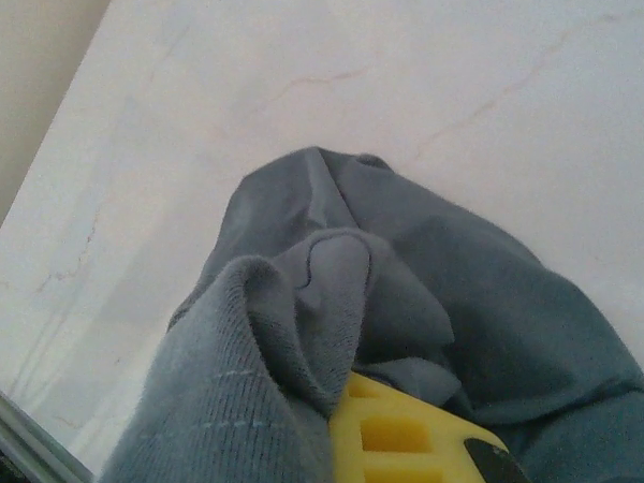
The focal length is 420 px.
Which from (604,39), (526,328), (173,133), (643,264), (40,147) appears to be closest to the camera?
(526,328)

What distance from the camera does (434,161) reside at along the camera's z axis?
32.2 cm

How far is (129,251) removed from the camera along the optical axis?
44.6 centimetres

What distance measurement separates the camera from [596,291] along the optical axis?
0.824 ft

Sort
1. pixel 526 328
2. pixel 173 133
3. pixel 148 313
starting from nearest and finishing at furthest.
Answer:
pixel 526 328
pixel 148 313
pixel 173 133

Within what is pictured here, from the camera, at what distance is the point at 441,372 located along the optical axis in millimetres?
199

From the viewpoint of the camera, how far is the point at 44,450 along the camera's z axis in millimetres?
413

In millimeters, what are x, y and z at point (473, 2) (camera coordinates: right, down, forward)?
(127, -199, 347)

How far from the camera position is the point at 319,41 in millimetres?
413

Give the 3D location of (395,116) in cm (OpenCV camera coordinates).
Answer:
(6.1, -10.4, 34.9)

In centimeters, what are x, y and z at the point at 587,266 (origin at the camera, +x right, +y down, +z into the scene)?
(16.3, 1.5, 25.7)

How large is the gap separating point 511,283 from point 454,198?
0.328 ft

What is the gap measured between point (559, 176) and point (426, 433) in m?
0.266

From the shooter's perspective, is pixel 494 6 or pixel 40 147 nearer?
pixel 494 6

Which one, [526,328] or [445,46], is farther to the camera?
[445,46]

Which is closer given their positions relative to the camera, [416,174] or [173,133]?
[416,174]

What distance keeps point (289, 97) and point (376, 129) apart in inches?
4.15

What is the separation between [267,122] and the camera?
1.349ft

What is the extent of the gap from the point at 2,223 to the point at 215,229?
443 millimetres

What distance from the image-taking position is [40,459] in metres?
0.410

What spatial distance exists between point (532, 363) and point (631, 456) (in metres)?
0.051

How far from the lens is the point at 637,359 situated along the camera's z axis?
0.233 meters

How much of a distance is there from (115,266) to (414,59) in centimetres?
36.2
